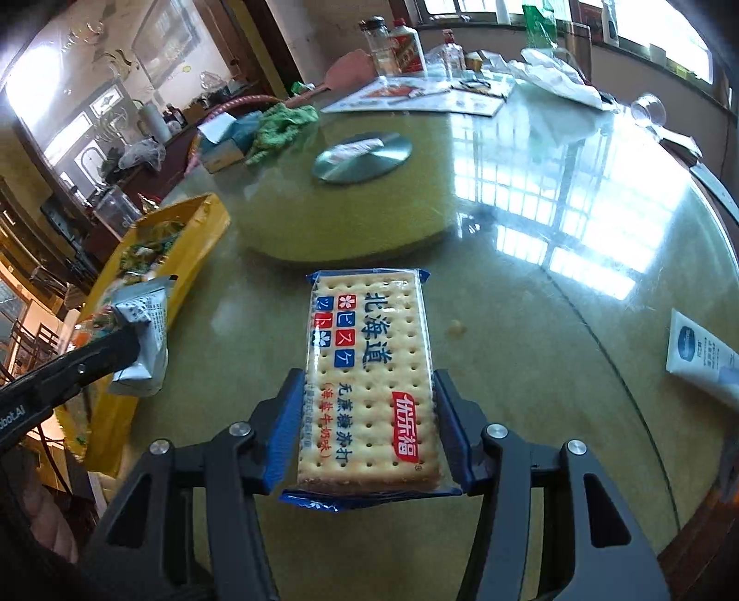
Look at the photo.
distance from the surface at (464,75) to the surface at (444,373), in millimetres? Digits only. 648
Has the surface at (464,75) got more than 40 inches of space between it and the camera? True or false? false
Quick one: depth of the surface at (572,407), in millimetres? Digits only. 131
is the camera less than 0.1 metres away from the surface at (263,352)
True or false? false
